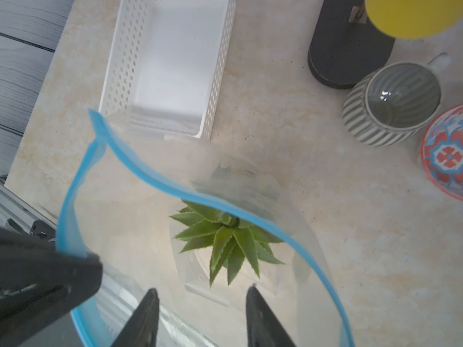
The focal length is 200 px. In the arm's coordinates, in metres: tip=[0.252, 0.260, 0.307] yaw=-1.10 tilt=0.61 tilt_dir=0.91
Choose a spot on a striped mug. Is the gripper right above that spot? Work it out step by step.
Striped mug: at (393, 102)
Going straight down, the gripper lands at: (249, 219)
Error right in the image ≈ 0.190 m
Error up in the image ≈ 0.158 m
Image right, in the arm's axes = (cos(yaw), sin(yaw)) = (cos(-1.10), sin(-1.10)) = (0.454, -0.891)
Image up, in the arm's axes = (-sin(yaw), cos(yaw)) = (0.891, 0.454)
Move = error right · image right + error up · image up = 0.190 · (0.454, -0.891) + 0.158 · (0.891, 0.454) = (0.227, -0.098) m
Target = tip + move = (0.252, 0.260) + (0.227, -0.098) = (0.479, 0.162) m
Length of the move = √(0.227² + (-0.098)²) = 0.247 m
Lined up (within 0.02 m)? 0.247 ≥ 0.02, so no
